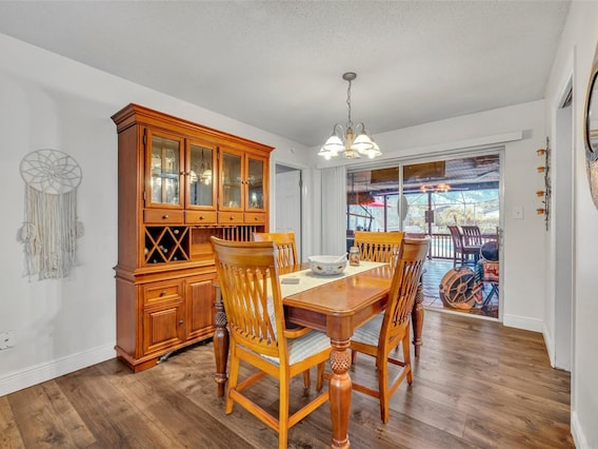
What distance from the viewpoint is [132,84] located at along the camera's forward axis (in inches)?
104

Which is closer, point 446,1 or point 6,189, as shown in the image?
point 446,1

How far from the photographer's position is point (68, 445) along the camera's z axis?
1.55 meters

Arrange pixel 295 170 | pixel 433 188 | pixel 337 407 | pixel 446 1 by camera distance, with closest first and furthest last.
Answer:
pixel 337 407 < pixel 446 1 < pixel 433 188 < pixel 295 170

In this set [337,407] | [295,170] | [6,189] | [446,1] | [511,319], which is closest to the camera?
[337,407]

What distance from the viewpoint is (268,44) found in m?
2.04

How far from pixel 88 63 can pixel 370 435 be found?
3246 mm

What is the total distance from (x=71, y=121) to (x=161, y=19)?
114 cm

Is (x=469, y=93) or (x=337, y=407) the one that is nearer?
(x=337, y=407)

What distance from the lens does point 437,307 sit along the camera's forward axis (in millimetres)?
3618

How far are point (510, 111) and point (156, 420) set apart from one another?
4125 mm

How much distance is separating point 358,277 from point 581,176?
1.32 meters

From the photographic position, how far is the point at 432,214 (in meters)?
3.64

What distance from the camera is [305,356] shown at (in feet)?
4.85

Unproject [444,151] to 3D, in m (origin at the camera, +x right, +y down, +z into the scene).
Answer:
(1.78, -0.89, 3.42)

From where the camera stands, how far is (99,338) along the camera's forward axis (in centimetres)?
246

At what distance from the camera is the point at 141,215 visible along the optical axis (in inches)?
91.9

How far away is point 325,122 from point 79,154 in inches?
99.4

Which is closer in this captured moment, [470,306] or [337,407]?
[337,407]

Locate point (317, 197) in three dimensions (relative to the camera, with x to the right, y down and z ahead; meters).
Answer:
(0.31, -0.43, 4.65)

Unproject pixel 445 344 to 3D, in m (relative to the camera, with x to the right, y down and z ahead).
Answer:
(1.37, 1.11, 2.62)

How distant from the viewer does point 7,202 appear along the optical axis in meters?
2.04

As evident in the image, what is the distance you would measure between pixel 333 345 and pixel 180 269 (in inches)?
66.4
